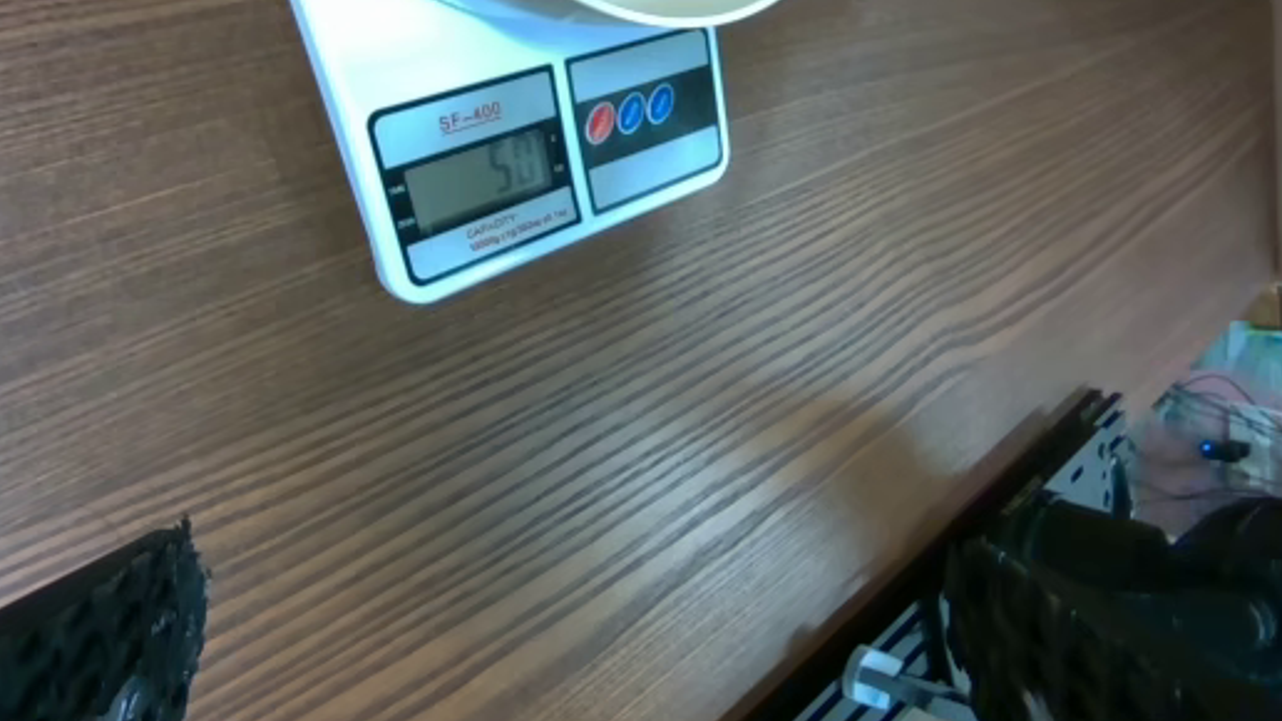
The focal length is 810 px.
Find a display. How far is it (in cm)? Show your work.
Location: (490, 175)
Endpoints: (470, 149), (491, 207)
Size in pixels = √((491 - 470)² + (207 - 149)²) = 62 px
Real size ≈ 2.0 cm
Depth = focal length × real size / size in pixels = 810 × 2.0 / 62 = 26.1 cm
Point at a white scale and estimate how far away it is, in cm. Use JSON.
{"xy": [530, 128], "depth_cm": 26.6}
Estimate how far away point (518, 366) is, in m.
0.294
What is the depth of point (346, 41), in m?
0.227
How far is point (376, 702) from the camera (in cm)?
27.2
